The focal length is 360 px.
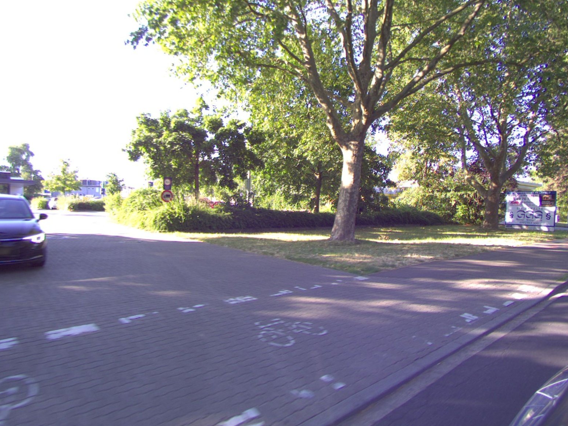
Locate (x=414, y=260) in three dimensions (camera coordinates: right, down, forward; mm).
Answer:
(3466, 1230, 10052)

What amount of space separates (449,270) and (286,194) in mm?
15713

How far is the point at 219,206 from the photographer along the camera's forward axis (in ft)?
63.5

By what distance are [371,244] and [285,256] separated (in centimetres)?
497

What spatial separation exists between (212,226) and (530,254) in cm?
1291

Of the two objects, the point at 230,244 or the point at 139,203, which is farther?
the point at 139,203

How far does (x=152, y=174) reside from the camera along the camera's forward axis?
18.5 meters

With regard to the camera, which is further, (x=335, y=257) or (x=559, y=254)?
(x=559, y=254)

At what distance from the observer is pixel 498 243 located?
15348 millimetres

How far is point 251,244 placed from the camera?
1231 cm

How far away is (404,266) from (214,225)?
10894 millimetres

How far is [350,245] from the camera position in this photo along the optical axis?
13.5m

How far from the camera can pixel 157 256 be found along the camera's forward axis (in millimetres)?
9154

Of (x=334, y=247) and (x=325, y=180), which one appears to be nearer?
(x=334, y=247)

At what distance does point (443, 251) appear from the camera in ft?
40.0

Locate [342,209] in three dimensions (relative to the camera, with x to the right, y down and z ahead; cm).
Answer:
(229, -14, 1467)

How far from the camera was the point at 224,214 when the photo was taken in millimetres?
18673

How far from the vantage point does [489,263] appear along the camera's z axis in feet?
33.7

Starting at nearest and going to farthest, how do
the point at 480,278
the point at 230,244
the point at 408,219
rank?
1. the point at 480,278
2. the point at 230,244
3. the point at 408,219

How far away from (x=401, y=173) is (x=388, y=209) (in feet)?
25.8

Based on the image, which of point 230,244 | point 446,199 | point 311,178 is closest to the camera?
point 230,244

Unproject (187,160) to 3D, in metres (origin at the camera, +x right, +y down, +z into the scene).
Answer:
(-5.48, -2.83, 20.27)

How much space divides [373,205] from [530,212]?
36.9ft
